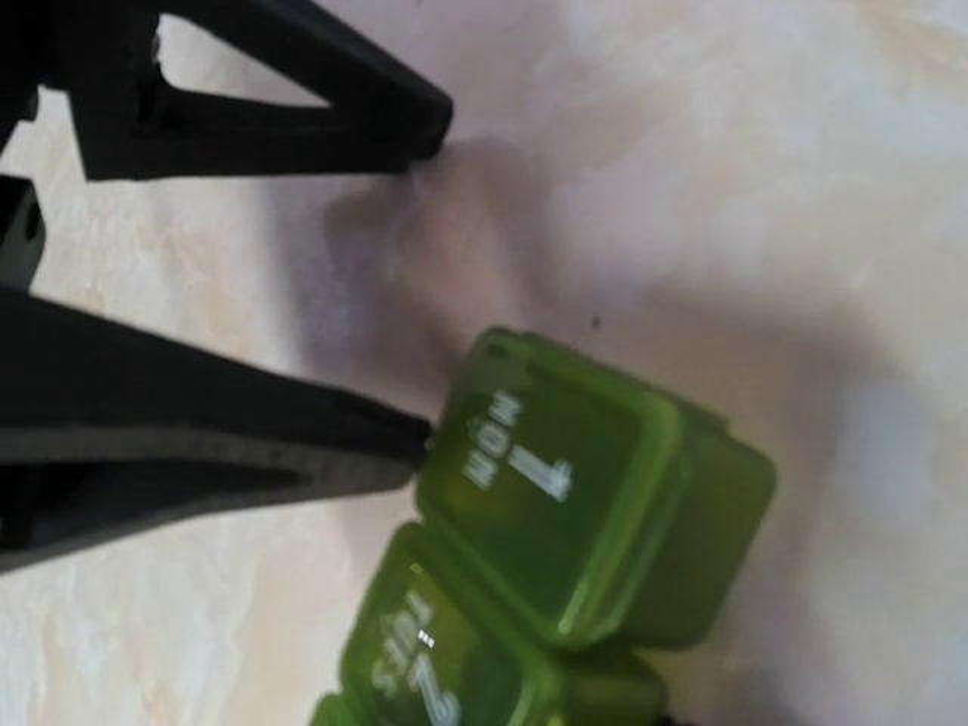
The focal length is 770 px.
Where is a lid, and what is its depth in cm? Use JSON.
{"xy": [546, 483], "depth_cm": 8.3}
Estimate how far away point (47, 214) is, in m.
0.261
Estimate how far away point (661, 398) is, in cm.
7.6
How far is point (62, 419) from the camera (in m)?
0.073
